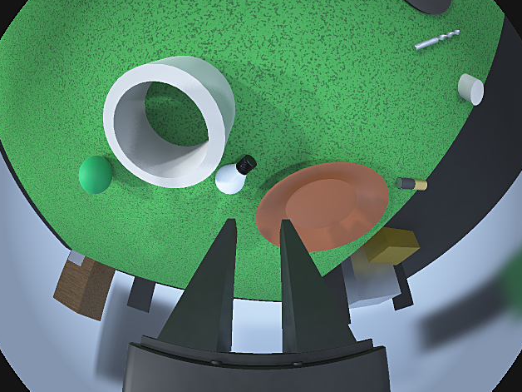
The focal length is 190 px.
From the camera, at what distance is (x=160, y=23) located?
86 millimetres

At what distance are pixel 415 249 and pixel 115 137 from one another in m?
2.622

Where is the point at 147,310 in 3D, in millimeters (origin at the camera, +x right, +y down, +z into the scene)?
(-1118, 1117, 1375)

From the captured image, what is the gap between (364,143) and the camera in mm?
162

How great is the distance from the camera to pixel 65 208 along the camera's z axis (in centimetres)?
25.8

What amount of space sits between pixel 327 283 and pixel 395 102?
1.183 meters

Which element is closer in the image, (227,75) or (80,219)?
(227,75)

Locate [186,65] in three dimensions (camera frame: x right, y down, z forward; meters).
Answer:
(-0.045, -0.079, 0.089)

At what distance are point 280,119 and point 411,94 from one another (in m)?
0.132

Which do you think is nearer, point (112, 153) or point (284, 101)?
point (284, 101)

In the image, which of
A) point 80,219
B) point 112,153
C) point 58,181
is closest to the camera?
point 112,153

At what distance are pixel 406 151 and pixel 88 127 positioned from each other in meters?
0.365

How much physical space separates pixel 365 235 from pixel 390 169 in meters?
0.143

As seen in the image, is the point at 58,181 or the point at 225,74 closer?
the point at 225,74

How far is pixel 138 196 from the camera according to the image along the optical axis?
8.73 inches

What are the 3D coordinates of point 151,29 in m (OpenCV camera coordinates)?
(-0.086, -0.129, 0.088)

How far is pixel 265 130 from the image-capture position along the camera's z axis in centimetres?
15.9

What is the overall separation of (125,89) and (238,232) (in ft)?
0.755

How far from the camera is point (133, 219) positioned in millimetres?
262

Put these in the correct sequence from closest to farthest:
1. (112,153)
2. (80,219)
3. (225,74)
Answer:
(225,74) < (112,153) < (80,219)

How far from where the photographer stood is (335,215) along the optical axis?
234mm

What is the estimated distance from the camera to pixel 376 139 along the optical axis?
157mm

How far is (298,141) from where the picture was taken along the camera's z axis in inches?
6.51
